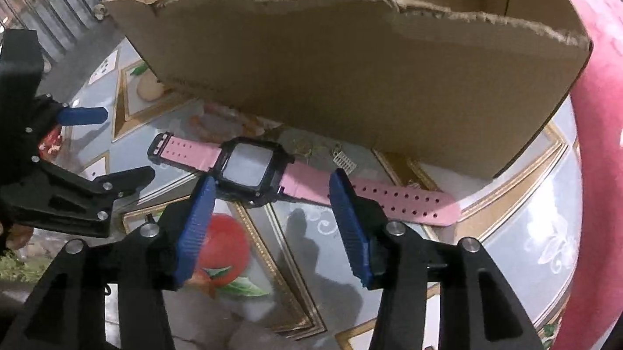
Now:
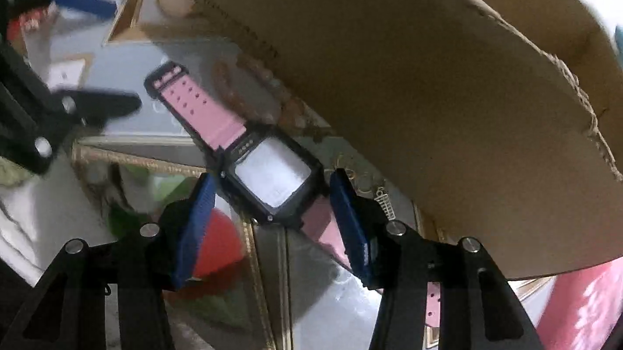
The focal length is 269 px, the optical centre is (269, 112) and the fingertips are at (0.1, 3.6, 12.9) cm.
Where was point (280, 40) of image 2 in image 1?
[228, 83]
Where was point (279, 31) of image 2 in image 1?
[225, 77]
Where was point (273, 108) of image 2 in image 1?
[237, 129]
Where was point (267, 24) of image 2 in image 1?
[215, 77]
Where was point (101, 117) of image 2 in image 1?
[131, 187]
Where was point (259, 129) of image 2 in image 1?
[229, 143]
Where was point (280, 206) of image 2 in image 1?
[260, 182]
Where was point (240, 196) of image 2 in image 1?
[230, 190]
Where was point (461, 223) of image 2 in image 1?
[423, 146]
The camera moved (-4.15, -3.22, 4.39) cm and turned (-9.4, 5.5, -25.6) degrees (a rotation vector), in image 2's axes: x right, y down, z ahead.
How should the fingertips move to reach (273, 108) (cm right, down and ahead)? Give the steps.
Match in image 1: (237, 129)
Lens distortion: small
Corrected for the turn = (237, 129) rotated by (9.4, -5.5, 25.6) degrees = (216, 64)
Disparity in x = 216 - 273 = -57 px
Pixels from centre = 216 - 269 = -53 px
Depth = (focal length * move right - pixels from centre * move ahead) / disparity = (269 * (-4.15) - (-53) * 4.39) / (-57) = (-1116.35 - (-232.67)) / (-57) = -883.68 / (-57) = 15.5 cm
Right of the camera = (x - centre x) * depth / focal length = (273 - 269) * 15.5 / 269 = 0.2 cm
Down from the camera = (y - centre y) * depth / focal length = (108 - 112) * 15.5 / 269 = -0.2 cm
Offset = (right, down, depth) - fingertips = (0.2, -0.2, 15.5) - (0.1, 3.6, 12.9) = (0.1, -3.8, 2.6) cm
Would the fingertips close on that exact spot? no
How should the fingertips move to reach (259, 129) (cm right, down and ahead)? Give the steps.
Match in image 1: (229, 143)
Lens distortion: small
Corrected for the turn = (229, 143) rotated by (9.4, -5.5, 25.6) degrees = (203, 74)
Disparity in x = 203 - 259 = -56 px
Pixels from centre = 203 - 269 = -66 px
Depth = (focal length * move right - pixels from centre * move ahead) / disparity = (269 * (-4.15) - (-66) * 4.39) / (-56) = (-1116.35 - (-289.74)) / (-56) = -826.61 / (-56) = 14.8 cm
Right of the camera = (x - centre x) * depth / focal length = (259 - 269) * 14.8 / 269 = -0.6 cm
Down from the camera = (y - centre y) * depth / focal length = (129 - 112) * 14.8 / 269 = 0.9 cm
Offset = (right, down, depth) - fingertips = (-0.6, 0.9, 14.8) - (0.1, 3.6, 12.9) = (-0.7, -2.7, 1.9) cm
Would the fingertips close on that exact spot? no
